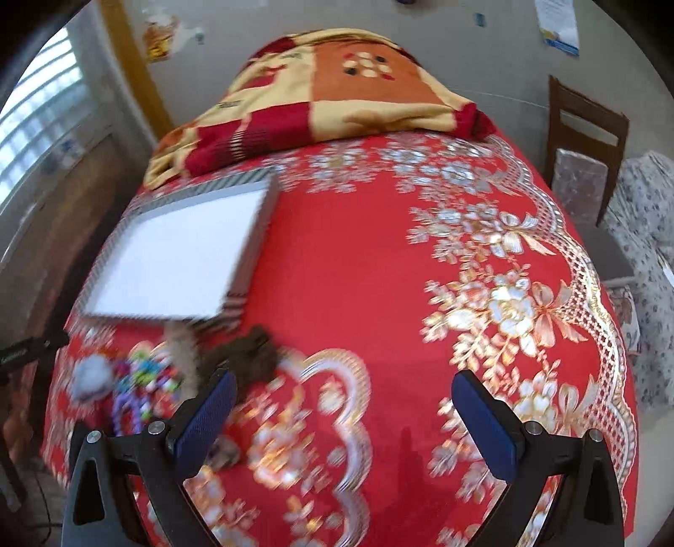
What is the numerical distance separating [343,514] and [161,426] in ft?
0.481

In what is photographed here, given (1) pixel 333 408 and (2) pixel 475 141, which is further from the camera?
(2) pixel 475 141

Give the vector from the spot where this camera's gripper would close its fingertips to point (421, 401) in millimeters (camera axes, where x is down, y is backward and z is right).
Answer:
(39, -44, 59)

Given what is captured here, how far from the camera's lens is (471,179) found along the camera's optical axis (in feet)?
0.973

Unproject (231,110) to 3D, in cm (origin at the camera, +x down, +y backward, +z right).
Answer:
(-40.2, -41.3, -23.1)

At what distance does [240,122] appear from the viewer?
1.336 feet

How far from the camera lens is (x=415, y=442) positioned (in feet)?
0.518

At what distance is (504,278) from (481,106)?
79.0 centimetres

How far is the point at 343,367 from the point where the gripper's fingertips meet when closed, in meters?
0.070

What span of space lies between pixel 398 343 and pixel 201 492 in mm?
214

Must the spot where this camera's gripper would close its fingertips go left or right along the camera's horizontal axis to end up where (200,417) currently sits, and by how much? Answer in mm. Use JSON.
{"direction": "left", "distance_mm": 49}

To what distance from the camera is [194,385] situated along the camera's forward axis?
0.175m

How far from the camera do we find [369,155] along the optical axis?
1.160 feet

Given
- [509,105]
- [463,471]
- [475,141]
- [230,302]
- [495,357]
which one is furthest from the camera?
[509,105]

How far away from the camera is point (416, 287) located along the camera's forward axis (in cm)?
22.3

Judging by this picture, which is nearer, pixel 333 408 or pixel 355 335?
pixel 333 408

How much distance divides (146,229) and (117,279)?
0.109 m

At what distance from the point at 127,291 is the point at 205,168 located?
0.277m

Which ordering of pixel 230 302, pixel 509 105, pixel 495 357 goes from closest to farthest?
pixel 495 357
pixel 230 302
pixel 509 105

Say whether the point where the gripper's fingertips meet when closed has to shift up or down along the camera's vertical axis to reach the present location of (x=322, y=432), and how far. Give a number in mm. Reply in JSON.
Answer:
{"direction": "down", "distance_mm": 62}

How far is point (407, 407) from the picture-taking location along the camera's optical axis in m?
0.173

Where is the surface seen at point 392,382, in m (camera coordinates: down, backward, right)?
(0.063, -0.184, 0.040)

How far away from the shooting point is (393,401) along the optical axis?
0.177 metres

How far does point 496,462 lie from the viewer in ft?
0.203

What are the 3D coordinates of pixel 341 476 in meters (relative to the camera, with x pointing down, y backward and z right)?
(0.127, -0.153, 0.001)

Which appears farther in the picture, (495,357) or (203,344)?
(203,344)

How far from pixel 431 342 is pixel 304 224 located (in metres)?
0.189
